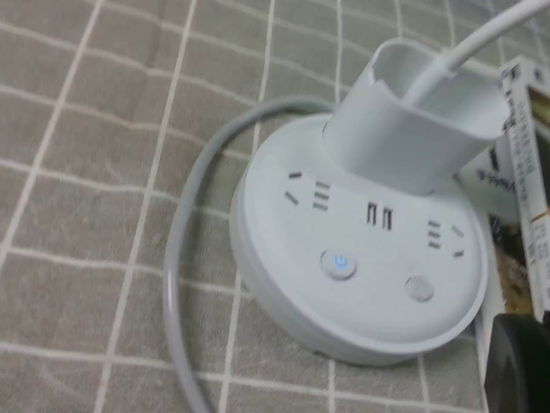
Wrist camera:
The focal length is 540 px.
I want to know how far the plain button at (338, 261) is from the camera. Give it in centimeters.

23.5 cm.

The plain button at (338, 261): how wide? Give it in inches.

0.6 in.

